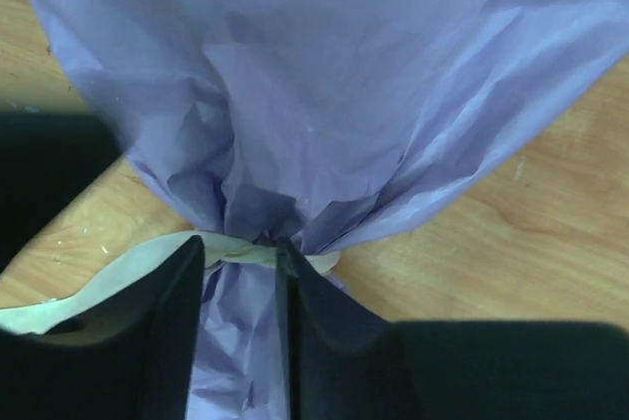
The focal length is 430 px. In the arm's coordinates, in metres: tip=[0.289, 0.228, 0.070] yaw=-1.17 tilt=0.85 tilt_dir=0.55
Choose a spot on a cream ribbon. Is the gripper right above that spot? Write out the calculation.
Cream ribbon: at (32, 319)
Spot straight below the gripper: (250, 241)
Gap right in the image ≈ -0.121 m
Gap up in the image ≈ -0.048 m
Image right, in the arm's axes = (cos(yaw), sin(yaw)) = (cos(-1.17), sin(-1.17)) = (0.390, -0.921)
Image up, in the arm's axes = (-sin(yaw), cos(yaw)) = (0.921, 0.390)
Move = gap right · image right + gap up · image up = -0.121 · (0.390, -0.921) + (-0.048) · (0.921, 0.390) = (-0.091, 0.093) m
Target = tip + move = (0.289, 0.228) + (-0.091, 0.093) = (0.198, 0.321) m
Length of the move = √((-0.091)² + 0.093²) = 0.130 m
Lined up (within 0.02 m)? 0.130 ≥ 0.02, so no
